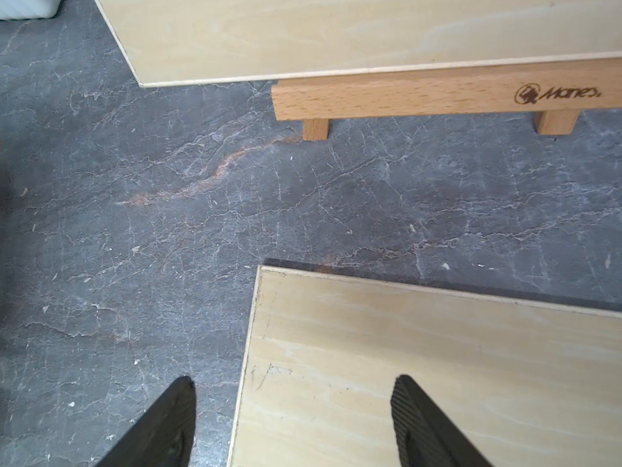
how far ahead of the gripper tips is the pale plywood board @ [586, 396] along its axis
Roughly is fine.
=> 5 cm
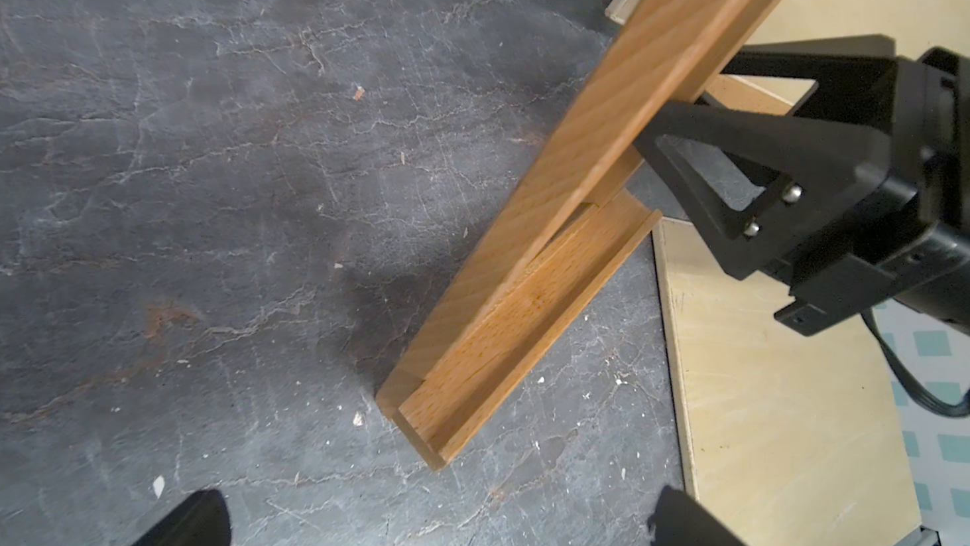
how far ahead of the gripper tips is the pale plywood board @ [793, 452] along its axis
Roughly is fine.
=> 21 cm
